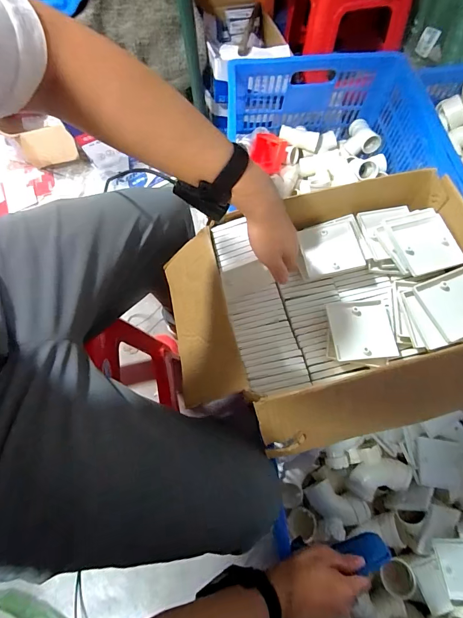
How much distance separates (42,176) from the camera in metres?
1.26

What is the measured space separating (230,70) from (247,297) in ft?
2.15

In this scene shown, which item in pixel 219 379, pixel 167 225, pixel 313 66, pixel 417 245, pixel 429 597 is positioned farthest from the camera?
pixel 313 66

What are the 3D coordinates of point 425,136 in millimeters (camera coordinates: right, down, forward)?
(509, -453, 862)

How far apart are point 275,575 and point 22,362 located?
1.309 feet

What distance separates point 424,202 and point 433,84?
1.842ft

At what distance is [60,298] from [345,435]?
1.314 ft

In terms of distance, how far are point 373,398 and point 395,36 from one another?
1165mm

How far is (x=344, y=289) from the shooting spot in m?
0.53

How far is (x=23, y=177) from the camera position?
1.25 metres

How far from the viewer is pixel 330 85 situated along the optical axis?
88.8 centimetres

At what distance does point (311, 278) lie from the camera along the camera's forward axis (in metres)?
0.52

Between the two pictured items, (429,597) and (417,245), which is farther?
(429,597)

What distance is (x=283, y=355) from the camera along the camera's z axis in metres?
0.49

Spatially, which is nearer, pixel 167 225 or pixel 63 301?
pixel 63 301

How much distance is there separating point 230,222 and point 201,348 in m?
0.18

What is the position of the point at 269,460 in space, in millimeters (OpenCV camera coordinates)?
(49, 193, 455)

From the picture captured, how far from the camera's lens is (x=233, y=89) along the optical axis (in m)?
0.86

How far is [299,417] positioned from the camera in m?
0.41

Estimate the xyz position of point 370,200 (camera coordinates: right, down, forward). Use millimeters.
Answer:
(216, -169, 516)

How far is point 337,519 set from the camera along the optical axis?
2.176 ft

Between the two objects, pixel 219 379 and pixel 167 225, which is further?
pixel 167 225

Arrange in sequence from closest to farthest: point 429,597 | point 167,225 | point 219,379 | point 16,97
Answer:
point 16,97 < point 219,379 < point 167,225 < point 429,597
